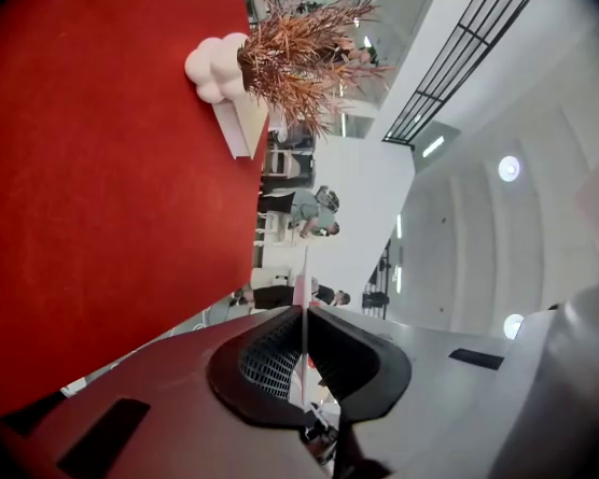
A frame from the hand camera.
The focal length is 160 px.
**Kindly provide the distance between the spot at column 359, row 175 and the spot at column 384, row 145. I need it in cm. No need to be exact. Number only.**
124

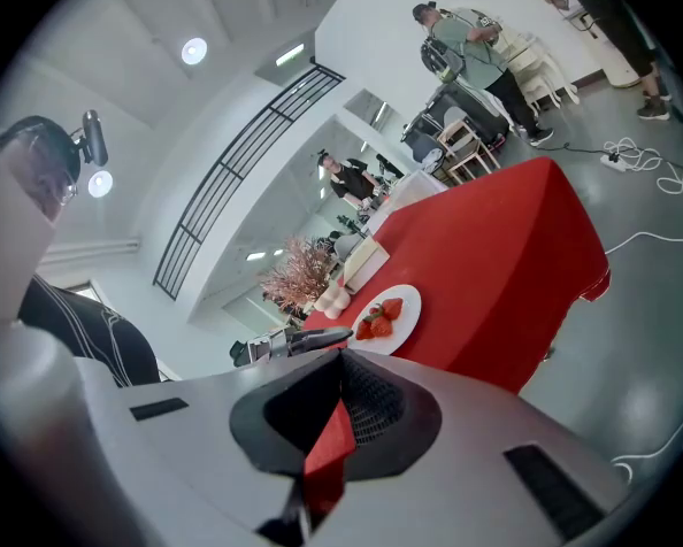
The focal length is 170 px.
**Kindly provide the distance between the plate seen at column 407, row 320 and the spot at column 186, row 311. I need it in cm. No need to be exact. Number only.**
438

